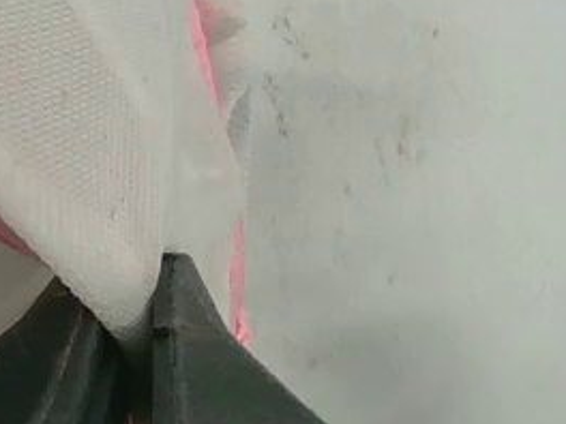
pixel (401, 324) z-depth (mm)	491
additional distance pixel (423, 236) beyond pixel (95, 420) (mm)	414
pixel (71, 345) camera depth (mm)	99
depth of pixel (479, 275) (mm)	562
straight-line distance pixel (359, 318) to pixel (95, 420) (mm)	370
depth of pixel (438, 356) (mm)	524
